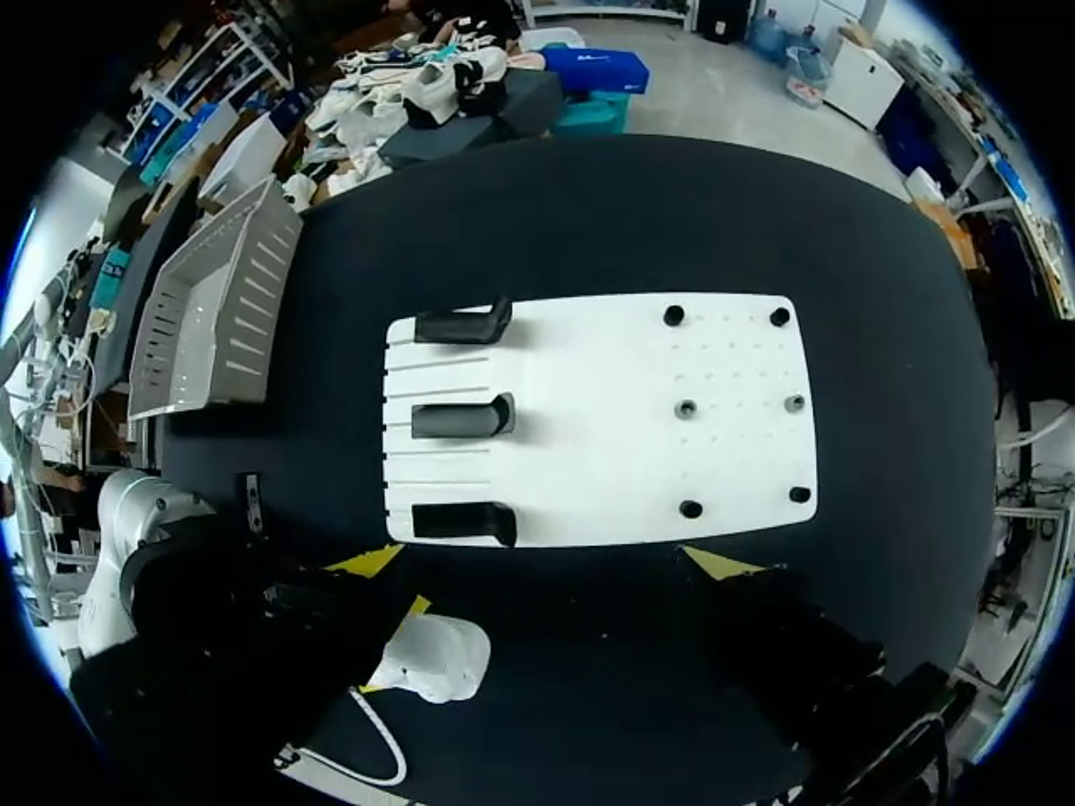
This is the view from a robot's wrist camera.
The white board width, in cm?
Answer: 15.8 centimeters.
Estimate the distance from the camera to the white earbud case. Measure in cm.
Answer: 9.5 centimeters.
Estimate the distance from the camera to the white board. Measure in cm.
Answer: 20.4 centimeters.
